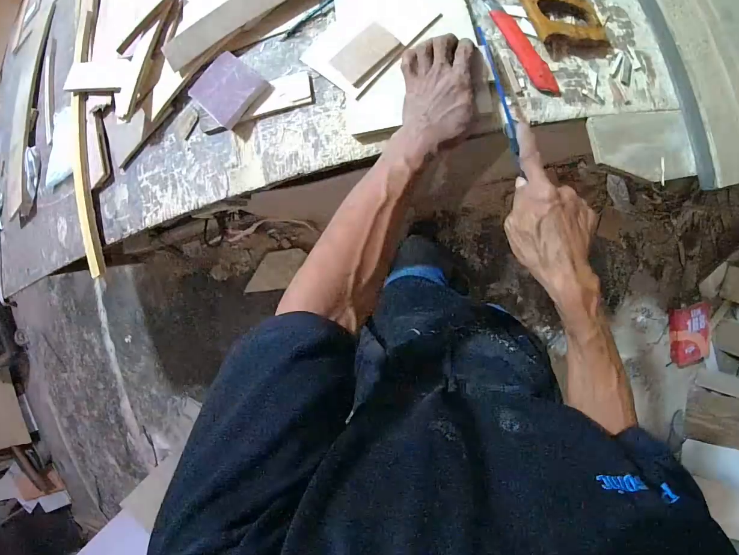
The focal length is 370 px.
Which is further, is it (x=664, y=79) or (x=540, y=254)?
(x=664, y=79)

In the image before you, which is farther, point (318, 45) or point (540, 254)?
point (318, 45)

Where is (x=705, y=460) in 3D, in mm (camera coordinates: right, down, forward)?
(1440, 866, 972)

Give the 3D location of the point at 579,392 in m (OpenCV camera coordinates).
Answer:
(0.196, 0.114, 0.299)

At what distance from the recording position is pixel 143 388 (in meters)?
1.73

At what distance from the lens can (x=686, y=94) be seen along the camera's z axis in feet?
1.09

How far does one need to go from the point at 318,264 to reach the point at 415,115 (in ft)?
0.63

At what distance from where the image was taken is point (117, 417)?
1856 mm

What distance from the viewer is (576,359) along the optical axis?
29.7 cm

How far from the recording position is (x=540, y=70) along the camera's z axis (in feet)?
1.24

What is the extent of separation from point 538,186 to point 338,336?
216 mm

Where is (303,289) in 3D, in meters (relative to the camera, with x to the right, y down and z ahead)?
(-0.054, 0.010, 0.295)

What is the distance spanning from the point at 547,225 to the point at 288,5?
453 millimetres

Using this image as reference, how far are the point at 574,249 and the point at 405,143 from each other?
19.1 cm

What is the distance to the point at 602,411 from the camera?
283mm

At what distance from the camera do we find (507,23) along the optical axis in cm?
36.7

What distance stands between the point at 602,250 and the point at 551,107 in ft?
3.36

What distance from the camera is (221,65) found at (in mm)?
428

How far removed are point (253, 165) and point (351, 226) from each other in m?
0.23

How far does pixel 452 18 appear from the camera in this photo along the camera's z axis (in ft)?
1.24
